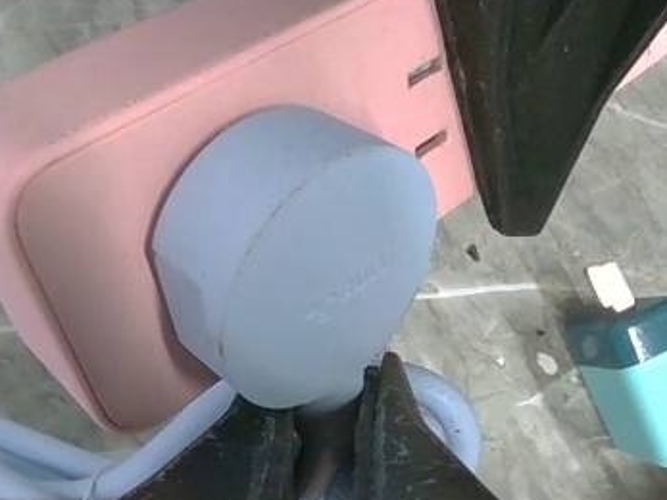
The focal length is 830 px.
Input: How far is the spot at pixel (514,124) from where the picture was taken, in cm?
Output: 13.0 centimetres
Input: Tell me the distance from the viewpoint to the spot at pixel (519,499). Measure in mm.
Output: 263 millimetres
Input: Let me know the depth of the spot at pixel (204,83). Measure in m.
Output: 0.102 metres
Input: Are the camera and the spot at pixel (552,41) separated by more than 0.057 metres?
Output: yes
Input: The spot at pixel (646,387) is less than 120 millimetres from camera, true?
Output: no
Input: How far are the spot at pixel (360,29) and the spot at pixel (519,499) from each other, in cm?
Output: 19.3 centimetres
